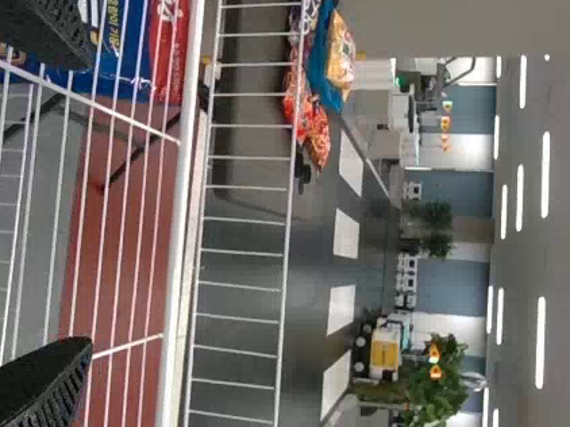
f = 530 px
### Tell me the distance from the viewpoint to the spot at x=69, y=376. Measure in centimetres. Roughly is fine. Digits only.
15

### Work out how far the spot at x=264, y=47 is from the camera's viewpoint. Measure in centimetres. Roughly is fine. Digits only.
118

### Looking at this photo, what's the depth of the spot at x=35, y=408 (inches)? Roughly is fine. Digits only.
5

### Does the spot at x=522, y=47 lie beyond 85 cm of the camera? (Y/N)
Y

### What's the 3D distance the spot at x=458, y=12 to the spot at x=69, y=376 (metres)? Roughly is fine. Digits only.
1.94

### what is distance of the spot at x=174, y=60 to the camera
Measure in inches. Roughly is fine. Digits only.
18

